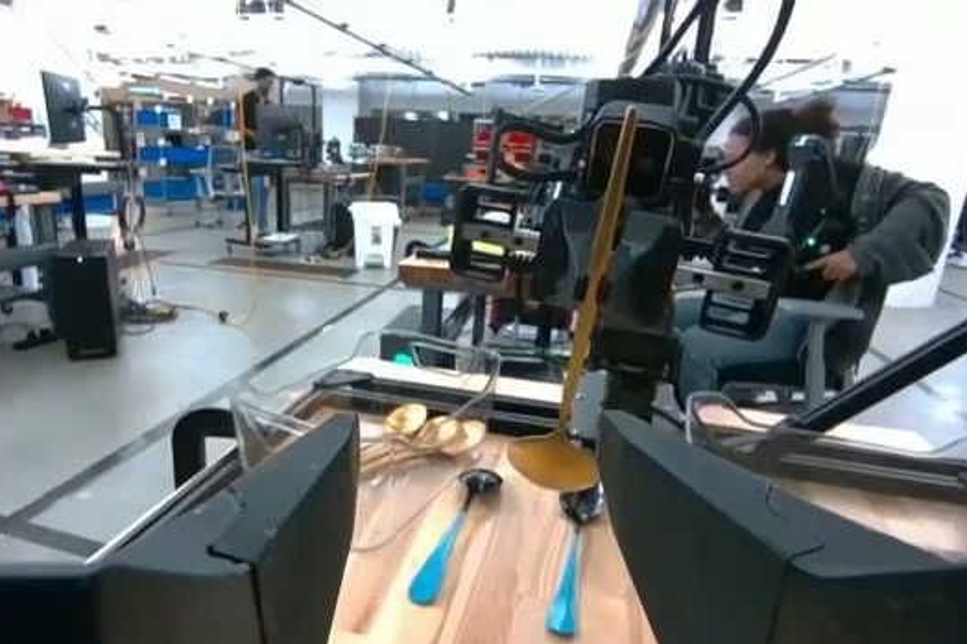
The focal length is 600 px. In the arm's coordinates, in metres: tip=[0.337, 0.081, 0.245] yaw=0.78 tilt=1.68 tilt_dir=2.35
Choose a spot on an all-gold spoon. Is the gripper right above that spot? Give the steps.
All-gold spoon: at (593, 296)
Spot straight below the gripper: below the picture
Error right in the picture ≈ 0.068 m
Error up in the picture ≈ 0.183 m
Picture right, in the arm's axes = (cos(yaw), sin(yaw)) = (cos(0.78), sin(0.78)) = (0.711, 0.703)
Picture up, in the arm's axes = (-sin(yaw), cos(yaw)) = (-0.703, 0.711)
Move = error right * picture right + error up * picture up = 0.068 * (0.711, 0.703) + 0.183 * (-0.703, 0.711) = (-0.080, 0.178) m
New position = tip + move = (0.337, 0.081) + (-0.080, 0.178) = (0.257, 0.259) m
Length of the move = sqrt((-0.080)^2 + 0.178^2) = 0.195 m
Lined up (within 0.02 m)? 0.195 >= 0.02, so no
